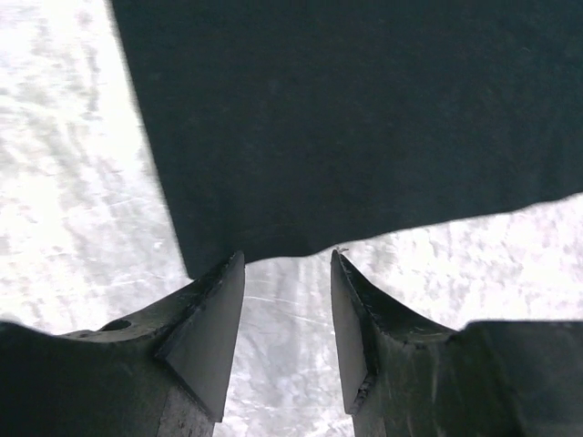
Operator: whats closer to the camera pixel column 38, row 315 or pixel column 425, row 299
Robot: Pixel column 38, row 315
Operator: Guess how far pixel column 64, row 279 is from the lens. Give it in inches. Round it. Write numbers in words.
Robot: Seven inches
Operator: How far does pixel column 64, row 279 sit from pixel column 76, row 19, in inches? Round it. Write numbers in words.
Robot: Five inches
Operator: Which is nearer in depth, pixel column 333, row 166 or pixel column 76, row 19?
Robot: Pixel column 76, row 19
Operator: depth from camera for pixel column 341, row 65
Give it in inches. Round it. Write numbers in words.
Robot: Six inches
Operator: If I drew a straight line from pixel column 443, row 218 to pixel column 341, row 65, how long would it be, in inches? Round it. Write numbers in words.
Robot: Four inches
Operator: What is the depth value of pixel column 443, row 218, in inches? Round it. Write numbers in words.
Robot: Eight inches
